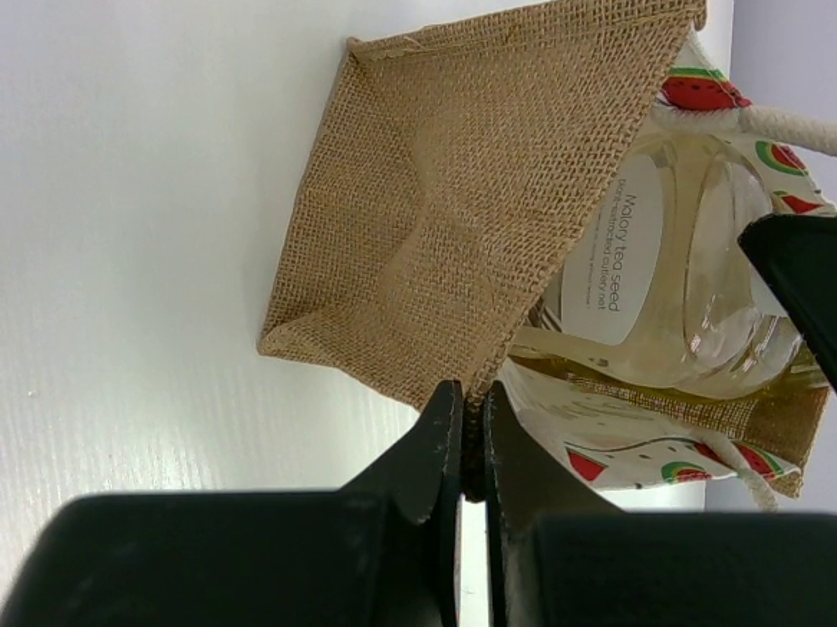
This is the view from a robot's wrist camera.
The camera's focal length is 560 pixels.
does the gripper's pointing line pass within 0.01 m of the canvas bag at (474,139)
(Y/N)

N

Along the approach direction, how far is the canvas bag at (474,139) past the fingertips (m)?

Approx. 0.068 m

